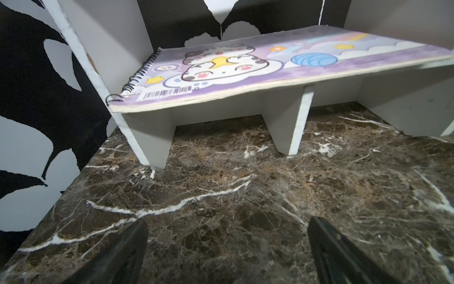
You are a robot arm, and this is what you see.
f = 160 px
Determine how far the end effector tips are from the pastel cat spiral notebook near x=183, y=76. (Unit: inches)
5.4 in
